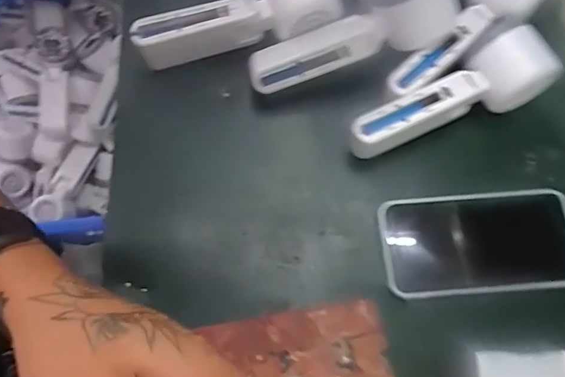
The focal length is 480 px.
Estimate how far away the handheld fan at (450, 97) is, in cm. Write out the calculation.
Edge pixels: (358, 159), (544, 38)
Actual size: about 17.3 cm
Apparent size = sqrt((544 - 358)^2 + (159 - 38)^2) = 222 px
Distance from the camera = focal length * actual size / apparent size = 480 * 17.3 / 222 = 37.4 cm
